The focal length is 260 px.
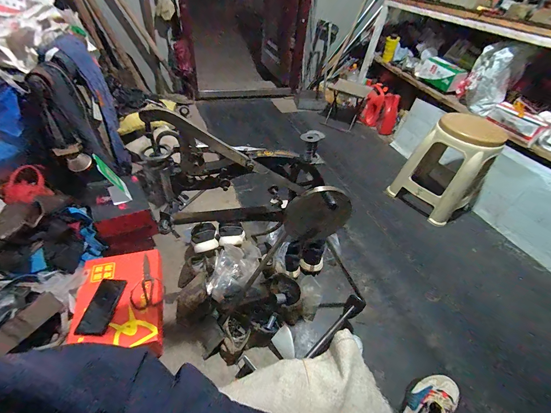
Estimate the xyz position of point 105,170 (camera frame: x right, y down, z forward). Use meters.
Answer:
(-0.514, -0.108, 0.801)

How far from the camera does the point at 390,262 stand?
111.4 centimetres

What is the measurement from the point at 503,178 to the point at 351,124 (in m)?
0.81

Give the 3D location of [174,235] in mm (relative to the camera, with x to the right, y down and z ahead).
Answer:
(-379, 109, 990)

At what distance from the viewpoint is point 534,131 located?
1.00 meters

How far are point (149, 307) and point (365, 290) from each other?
28.26 inches

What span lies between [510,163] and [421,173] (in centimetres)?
34.2

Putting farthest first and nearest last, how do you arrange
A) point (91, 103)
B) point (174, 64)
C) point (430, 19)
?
point (174, 64) > point (430, 19) > point (91, 103)

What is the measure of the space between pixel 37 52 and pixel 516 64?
163.5 centimetres

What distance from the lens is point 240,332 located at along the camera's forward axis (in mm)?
764

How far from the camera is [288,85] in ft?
6.42

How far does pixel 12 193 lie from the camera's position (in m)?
0.84

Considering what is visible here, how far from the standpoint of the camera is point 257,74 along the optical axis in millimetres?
2061

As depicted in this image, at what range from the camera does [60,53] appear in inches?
30.08

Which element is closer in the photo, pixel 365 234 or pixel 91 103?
pixel 91 103

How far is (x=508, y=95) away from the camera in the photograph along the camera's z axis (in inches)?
42.22

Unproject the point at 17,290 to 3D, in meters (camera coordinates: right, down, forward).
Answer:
(-0.628, 0.204, 0.644)

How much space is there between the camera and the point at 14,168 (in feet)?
2.69

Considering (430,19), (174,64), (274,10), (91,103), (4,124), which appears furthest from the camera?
(274,10)

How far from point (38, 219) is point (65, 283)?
7.66 inches

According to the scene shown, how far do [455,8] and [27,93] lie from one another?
1.67m

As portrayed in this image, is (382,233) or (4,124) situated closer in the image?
(4,124)

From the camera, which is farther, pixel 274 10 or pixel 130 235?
pixel 274 10
